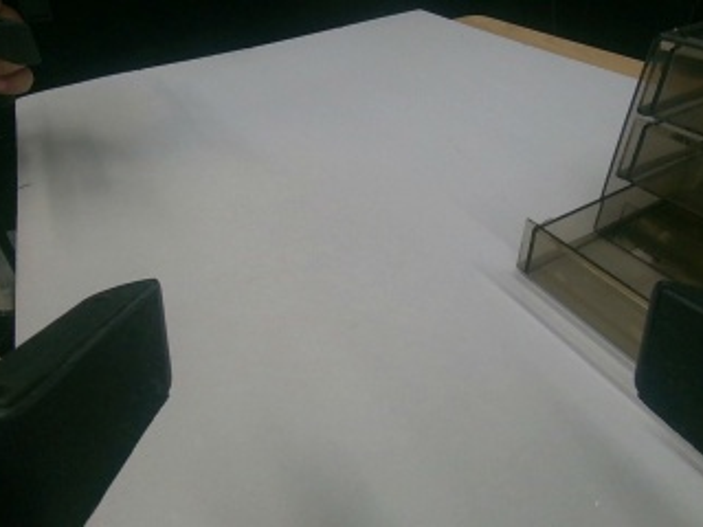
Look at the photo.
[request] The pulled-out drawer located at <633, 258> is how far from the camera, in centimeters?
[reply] 24.1 centimeters
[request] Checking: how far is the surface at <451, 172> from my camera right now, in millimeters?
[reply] 324 millimeters
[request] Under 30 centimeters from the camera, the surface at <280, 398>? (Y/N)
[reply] Y
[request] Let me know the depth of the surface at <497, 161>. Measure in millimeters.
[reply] 330 millimeters
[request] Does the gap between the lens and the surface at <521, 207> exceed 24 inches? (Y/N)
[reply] N
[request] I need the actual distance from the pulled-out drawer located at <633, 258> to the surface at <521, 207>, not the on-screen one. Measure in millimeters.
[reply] 69 millimeters
